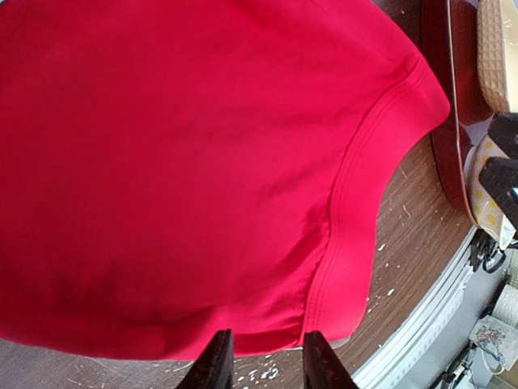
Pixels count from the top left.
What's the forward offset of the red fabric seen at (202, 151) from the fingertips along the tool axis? 3 cm
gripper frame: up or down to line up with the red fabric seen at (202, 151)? up
